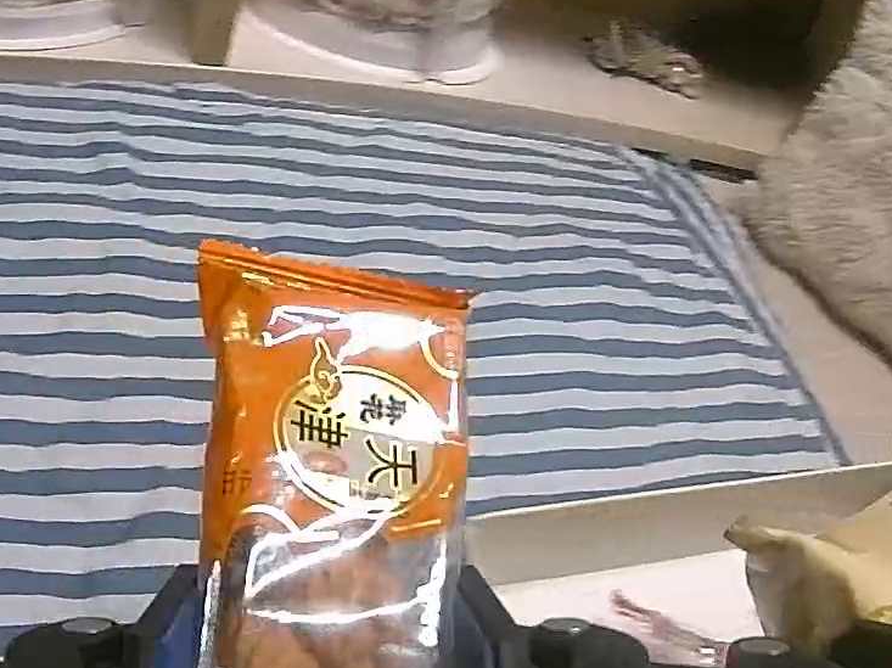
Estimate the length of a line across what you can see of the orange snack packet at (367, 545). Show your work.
Actual span ≈ 4.2 cm
Endpoints: (200, 537), (460, 550)
Apparent span = √((460 - 200)² + (550 - 537)²) = 260 px
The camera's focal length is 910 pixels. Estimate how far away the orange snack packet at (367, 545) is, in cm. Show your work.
Depth = focal length · actual span / apparent span = 910 · 4.2 / 260 = 14.7 cm
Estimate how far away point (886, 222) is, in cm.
54.8
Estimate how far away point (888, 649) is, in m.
0.148
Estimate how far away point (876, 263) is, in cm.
56.0
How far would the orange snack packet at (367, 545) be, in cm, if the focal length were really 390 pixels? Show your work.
Depth = focal length · actual span / apparent span = 390 · 4.2 / 260 = 6.3 cm
